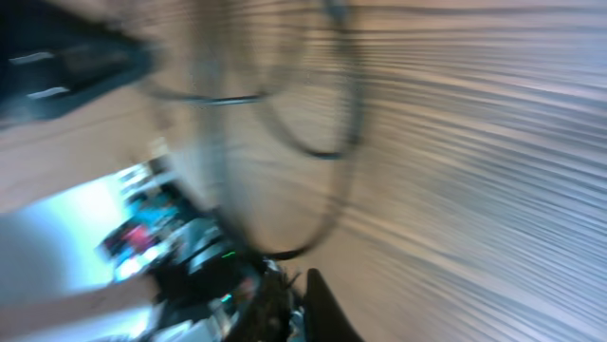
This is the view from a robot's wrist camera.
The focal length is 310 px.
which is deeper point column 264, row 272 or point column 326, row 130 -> Point column 264, row 272.
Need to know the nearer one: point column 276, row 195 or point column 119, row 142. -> Point column 276, row 195.
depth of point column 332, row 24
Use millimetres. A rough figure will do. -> 166 mm.
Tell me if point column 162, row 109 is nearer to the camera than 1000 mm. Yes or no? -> Yes.
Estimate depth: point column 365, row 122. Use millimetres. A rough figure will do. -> 176 mm.
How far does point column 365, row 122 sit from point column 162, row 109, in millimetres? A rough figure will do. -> 590 mm.
